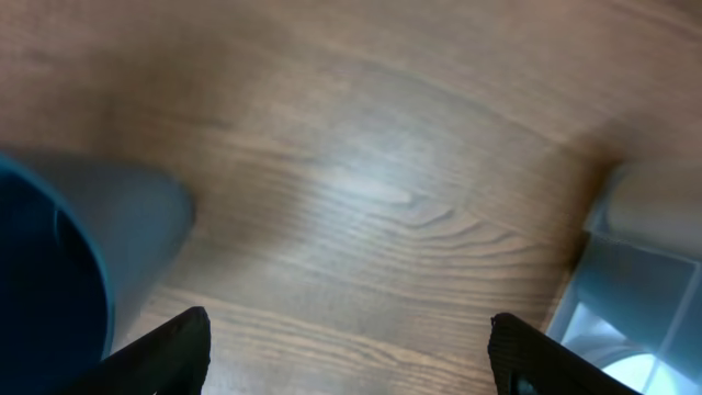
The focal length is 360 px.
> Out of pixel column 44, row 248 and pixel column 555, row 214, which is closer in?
pixel column 44, row 248
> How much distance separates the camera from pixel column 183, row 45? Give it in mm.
235
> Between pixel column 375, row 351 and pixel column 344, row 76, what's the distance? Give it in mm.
219
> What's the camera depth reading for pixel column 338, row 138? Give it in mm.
266
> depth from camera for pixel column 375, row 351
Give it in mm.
292
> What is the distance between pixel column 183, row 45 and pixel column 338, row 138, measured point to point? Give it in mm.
121
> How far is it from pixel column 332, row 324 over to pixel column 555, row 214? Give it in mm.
220
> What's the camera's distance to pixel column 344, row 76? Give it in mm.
263
